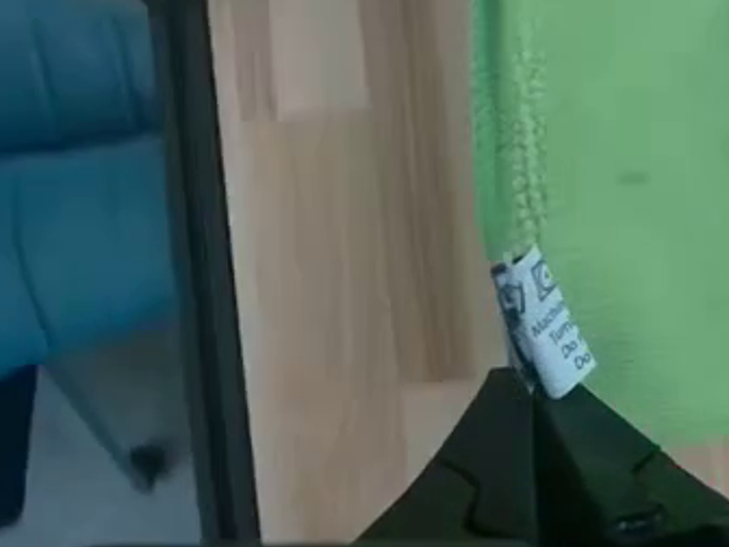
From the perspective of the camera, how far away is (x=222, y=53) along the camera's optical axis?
0.258 m

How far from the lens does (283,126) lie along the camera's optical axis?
0.255m

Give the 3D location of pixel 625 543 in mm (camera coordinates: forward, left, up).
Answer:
(58, -22, -23)

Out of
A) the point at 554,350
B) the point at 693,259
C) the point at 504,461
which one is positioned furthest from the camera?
the point at 693,259

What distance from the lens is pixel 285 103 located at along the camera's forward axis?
255 millimetres

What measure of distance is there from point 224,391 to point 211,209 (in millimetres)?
64

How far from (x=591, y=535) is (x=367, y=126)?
0.660 feet

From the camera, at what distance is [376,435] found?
0.248 metres

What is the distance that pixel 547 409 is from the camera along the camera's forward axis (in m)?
0.086

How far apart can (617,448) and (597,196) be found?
169mm

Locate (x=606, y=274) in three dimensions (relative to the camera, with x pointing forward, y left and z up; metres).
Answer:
(0.228, -0.081, 0.000)

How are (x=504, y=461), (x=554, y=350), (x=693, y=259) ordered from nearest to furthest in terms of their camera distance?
(x=504, y=461) < (x=554, y=350) < (x=693, y=259)

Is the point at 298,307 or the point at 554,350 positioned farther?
the point at 298,307

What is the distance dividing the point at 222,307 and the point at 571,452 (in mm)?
194

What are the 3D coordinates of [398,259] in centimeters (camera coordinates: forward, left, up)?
(24.8, -1.3, 0.5)

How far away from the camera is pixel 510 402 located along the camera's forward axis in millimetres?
89

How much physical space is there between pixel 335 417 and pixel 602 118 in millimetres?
138

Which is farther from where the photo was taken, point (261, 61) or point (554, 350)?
point (261, 61)

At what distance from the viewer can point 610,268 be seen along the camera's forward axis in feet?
0.748

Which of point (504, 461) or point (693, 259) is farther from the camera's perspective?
point (693, 259)

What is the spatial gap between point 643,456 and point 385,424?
0.591 feet

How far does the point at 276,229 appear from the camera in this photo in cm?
25.4

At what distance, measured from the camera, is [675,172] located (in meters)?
0.227
